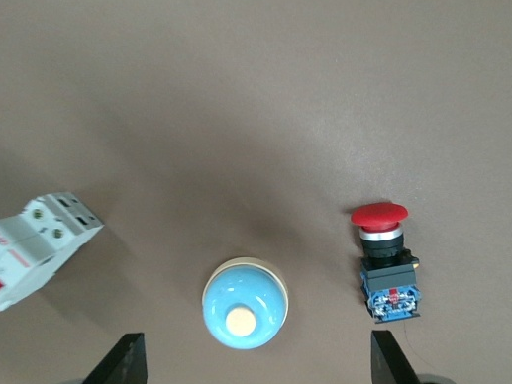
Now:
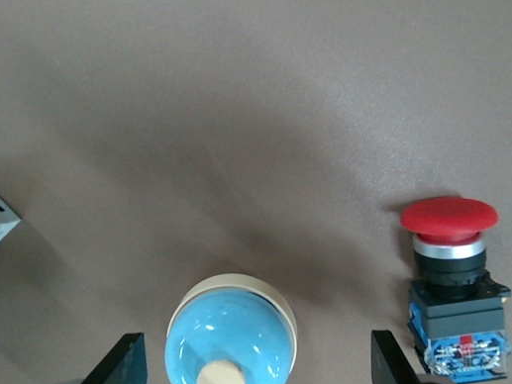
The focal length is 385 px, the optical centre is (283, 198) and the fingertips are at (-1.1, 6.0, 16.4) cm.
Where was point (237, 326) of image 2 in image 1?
[249, 288]
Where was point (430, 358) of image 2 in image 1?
[371, 304]
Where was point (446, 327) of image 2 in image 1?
[380, 283]
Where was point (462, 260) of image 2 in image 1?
[387, 241]
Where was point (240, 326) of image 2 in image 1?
[251, 288]
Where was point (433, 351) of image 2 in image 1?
[373, 300]
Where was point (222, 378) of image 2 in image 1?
[241, 318]
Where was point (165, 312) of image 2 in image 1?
[199, 284]
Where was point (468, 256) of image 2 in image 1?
[391, 238]
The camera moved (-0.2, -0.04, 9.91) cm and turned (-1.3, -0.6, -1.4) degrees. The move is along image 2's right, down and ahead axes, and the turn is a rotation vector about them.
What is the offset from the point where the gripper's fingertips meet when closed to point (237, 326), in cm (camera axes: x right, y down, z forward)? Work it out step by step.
Same point in image 1: (249, 288)
Lens distortion: small
With the camera's turn undone = (249, 288) rotated by (1.3, 0.6, 1.4) degrees = (251, 278)
Shift in y = 278 - 326 = -48 px
Pixels from centre = 278 - 198 = 80 px
Depth = (focal length * move down - pixels from centre * move ahead) / shift = (385 * (-0.04) - 80 * 9.91) / (-48) = (-15.4 - 792.8) / (-48) = -808.2 / (-48) = 16.8 cm
Right of the camera = (x - centre x) * depth / focal length = (237 - 283) * 16.8 / 385 = -2.0 cm
Down from the camera = (y - centre y) * depth / focal length = (326 - 198) * 16.8 / 385 = 5.6 cm
Offset = (right, down, depth) - fingertips = (-2.0, 5.6, 16.8) - (-1.1, 6.0, 16.4) = (-0.9, -0.4, 0.4) cm
Is that point where the fingertips would close? yes
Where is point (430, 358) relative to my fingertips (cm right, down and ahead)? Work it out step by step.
Same point in image 1: (371, 304)
Lens distortion: small
With the camera's turn undone = (371, 304) rotated by (1.3, 0.6, 1.4) degrees = (372, 297)
Shift in y = 297 - 358 = -61 px
Pixels from centre = 297 - 198 = 99 px
Depth = (focal length * move down - pixels from centre * move ahead) / shift = (385 * (-0.04) - 99 * 9.91) / (-61) = (-15.4 - 981.09) / (-61) = -996.49 / (-61) = 16.3 cm
Right of the camera = (x - centre x) * depth / focal length = (430 - 283) * 16.3 / 385 = 6.2 cm
Down from the camera = (y - centre y) * depth / focal length = (358 - 198) * 16.3 / 385 = 6.8 cm
Offset = (right, down, depth) - fingertips = (6.2, 6.8, 16.3) - (-1.1, 6.0, 16.4) = (7.3, 0.8, -0.1) cm
Is that point where the fingertips would close? no
